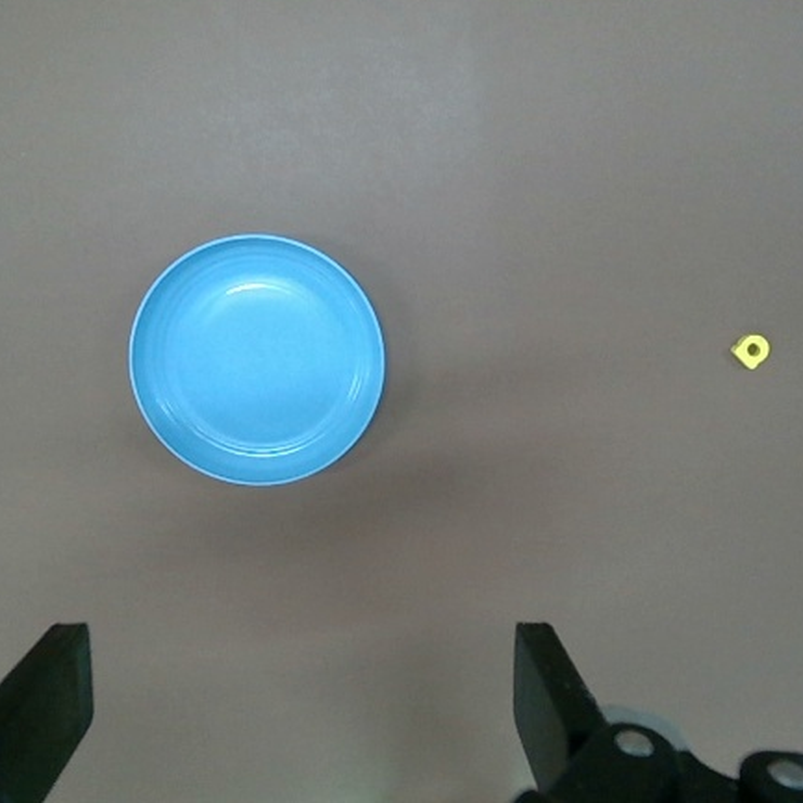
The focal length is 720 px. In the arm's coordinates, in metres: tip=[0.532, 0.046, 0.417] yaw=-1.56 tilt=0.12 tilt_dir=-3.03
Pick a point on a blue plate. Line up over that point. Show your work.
Blue plate: pixel (256, 334)
Going straight down, the gripper lands at: (331, 335)
Error right in the image ≈ -0.059 m
Error up in the image ≈ 0.002 m
Image right, in the arm's axes = (cos(yaw), sin(yaw)) = (cos(-1.56), sin(-1.56)) = (0.011, -1.000)
Image up, in the arm's axes = (-sin(yaw), cos(yaw)) = (1.000, 0.011)
Move = error right × image right + error up × image up = -0.059 × (0.011, -1.000) + 0.002 × (1.000, 0.011) = (0.001, 0.059) m
Goal = tip + move = (0.532, 0.046) + (0.001, 0.059) = (0.533, 0.105) m
Distance to move = √(0.001² + 0.059²) = 0.059 m
Lined up already (within 0.02 m)? 0.059 ≥ 0.02, so no
